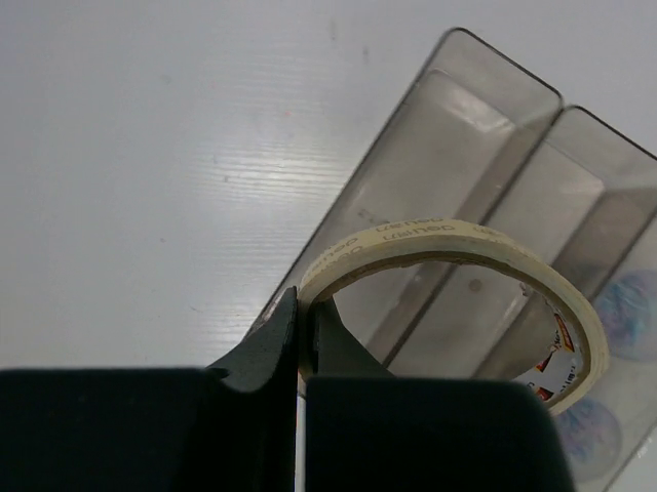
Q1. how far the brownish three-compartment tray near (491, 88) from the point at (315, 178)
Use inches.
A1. 5.4 inches

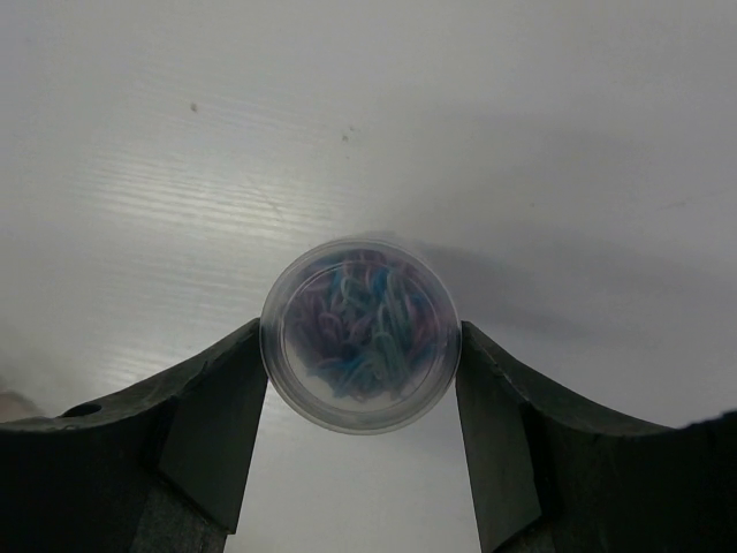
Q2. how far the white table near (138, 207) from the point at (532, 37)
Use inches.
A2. 8.7 inches

